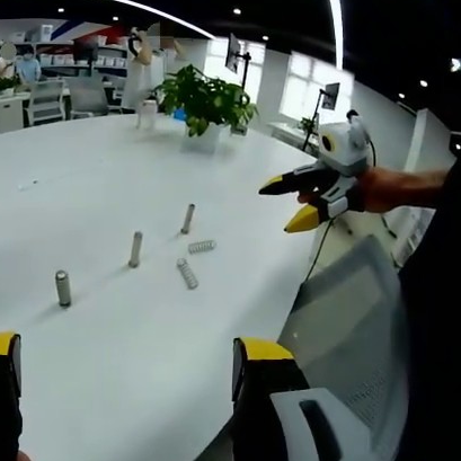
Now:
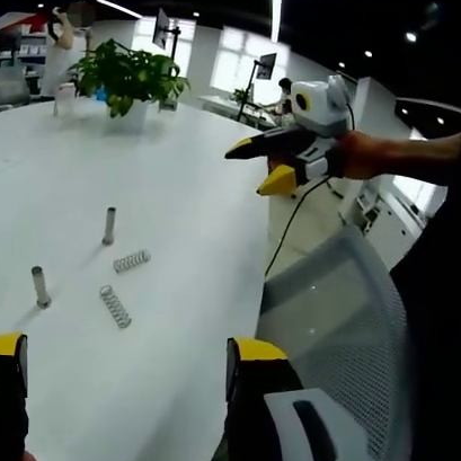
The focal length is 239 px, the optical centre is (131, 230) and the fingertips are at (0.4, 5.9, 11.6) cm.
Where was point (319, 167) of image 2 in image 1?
[340, 206]
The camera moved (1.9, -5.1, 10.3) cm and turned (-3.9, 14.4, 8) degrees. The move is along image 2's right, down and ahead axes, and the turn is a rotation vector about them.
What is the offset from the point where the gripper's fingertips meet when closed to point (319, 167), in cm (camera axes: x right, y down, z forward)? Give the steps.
Same point in image 1: (340, 206)
Lens distortion: too large to triangulate
Depth ≈ 20.5 cm
Right of the camera ≈ 21.6 cm
Down from the camera ≈ -7.3 cm
Offset = (right, down, depth) - fingertips = (21.6, -7.3, 20.5) - (0.4, 5.9, 11.6) = (21.2, -13.2, 8.9) cm
Would closing now pinch that exact spot? no
